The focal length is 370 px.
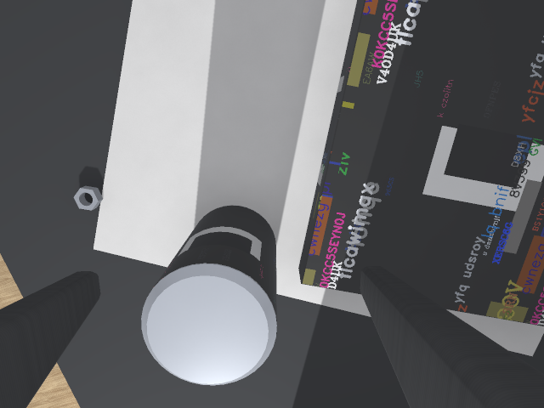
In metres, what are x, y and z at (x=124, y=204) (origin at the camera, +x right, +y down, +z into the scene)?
(-0.114, 0.000, 0.289)

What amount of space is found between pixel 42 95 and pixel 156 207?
11.4cm

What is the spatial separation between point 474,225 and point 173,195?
21.9 cm

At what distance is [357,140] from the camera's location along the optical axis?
0.808 feet

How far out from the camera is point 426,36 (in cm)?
23.1

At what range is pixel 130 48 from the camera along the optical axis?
0.262 metres

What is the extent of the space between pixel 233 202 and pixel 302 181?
0.182 ft

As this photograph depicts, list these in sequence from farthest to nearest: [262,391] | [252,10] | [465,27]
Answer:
[262,391]
[252,10]
[465,27]

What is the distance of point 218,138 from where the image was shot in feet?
0.907

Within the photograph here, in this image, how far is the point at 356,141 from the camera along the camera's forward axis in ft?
0.809

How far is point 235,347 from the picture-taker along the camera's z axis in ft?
0.588

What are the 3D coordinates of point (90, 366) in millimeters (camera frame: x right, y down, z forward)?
(-158, 142, 324)

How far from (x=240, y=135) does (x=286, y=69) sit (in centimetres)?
5.7

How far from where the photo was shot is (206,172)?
0.927 feet

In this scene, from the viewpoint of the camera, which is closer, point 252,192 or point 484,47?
point 484,47

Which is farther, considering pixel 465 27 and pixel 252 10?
pixel 252 10

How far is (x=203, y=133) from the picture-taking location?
27.6 centimetres

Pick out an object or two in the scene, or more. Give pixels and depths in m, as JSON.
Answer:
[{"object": "box", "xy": [438, 156], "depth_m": 0.248}, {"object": "nut", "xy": [82, 201], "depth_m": 0.284}, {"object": "can", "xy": [216, 300], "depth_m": 0.173}]
